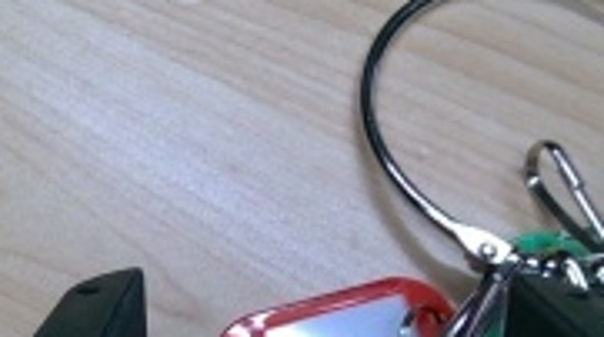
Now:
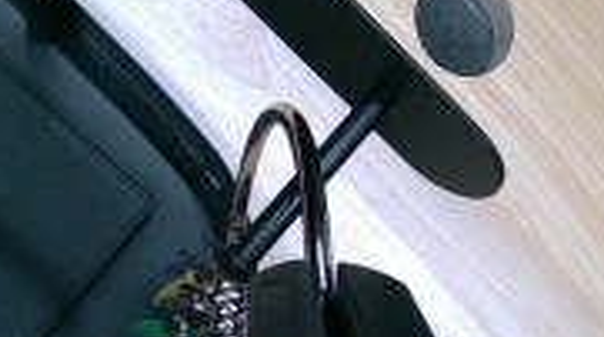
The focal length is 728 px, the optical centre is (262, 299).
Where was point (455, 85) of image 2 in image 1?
out of view
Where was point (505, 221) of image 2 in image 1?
out of view
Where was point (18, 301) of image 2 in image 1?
out of view
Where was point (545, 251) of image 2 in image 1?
out of view
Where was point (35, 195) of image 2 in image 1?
out of view
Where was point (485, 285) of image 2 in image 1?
out of view
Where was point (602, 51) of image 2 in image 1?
out of view
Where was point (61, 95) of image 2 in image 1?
out of view
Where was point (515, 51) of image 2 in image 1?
out of view
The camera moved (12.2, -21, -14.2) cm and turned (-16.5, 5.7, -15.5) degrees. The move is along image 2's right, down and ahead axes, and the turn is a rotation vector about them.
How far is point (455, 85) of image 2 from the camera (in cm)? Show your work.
Same point in image 1: out of view, so can't triangulate
Depth by eye ≈ 33.3 cm
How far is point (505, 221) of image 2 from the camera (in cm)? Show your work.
Same point in image 1: out of view, so can't triangulate
Depth by eye ≈ 33.9 cm
